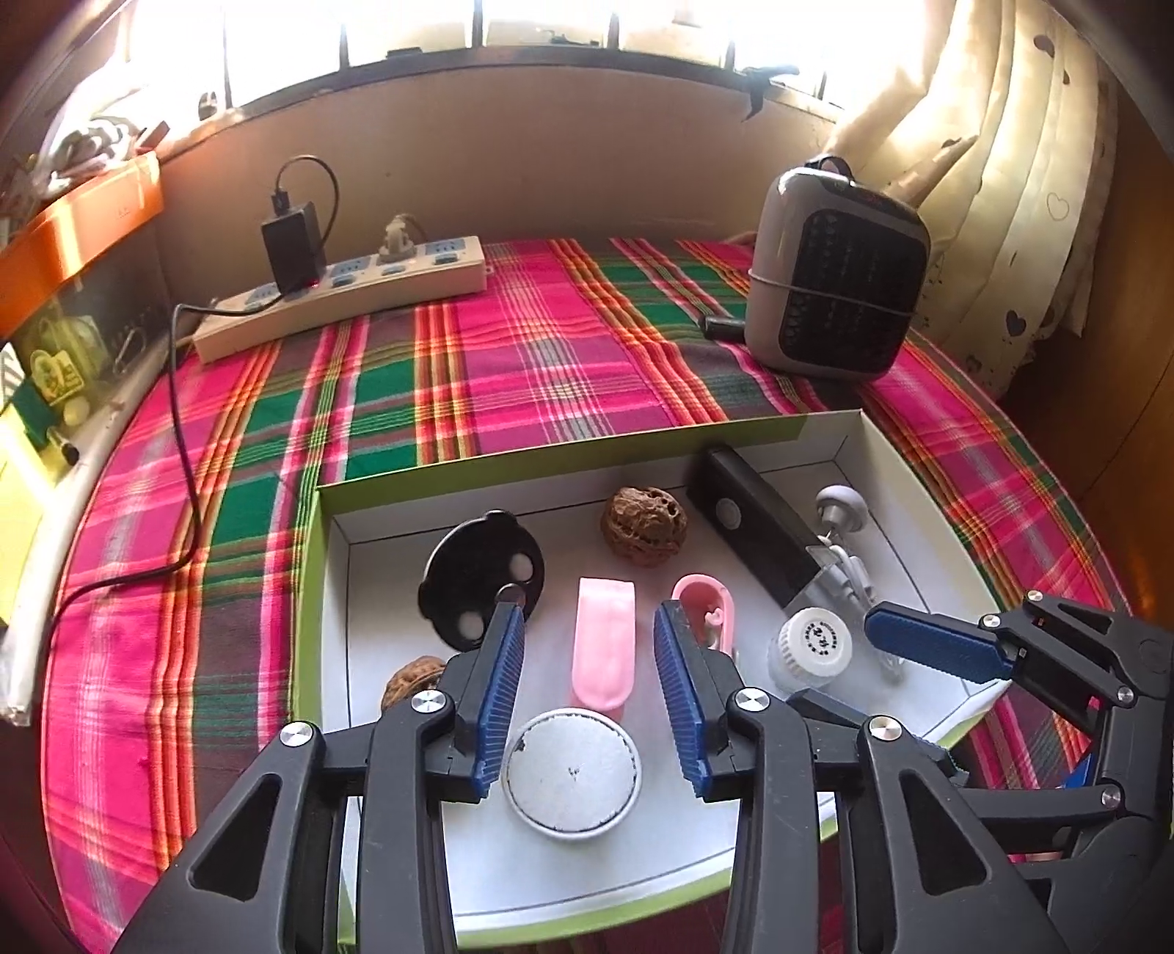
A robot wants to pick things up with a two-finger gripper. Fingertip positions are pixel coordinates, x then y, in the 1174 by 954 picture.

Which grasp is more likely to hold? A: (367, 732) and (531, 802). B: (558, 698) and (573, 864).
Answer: B

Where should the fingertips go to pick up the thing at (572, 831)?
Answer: [[484, 749], [662, 805]]

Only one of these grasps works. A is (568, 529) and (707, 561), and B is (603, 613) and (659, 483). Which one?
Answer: A

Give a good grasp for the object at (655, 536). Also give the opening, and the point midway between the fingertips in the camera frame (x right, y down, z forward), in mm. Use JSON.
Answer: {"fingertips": [[580, 546], [696, 541]], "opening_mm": 45, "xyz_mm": [20, 17, 170]}

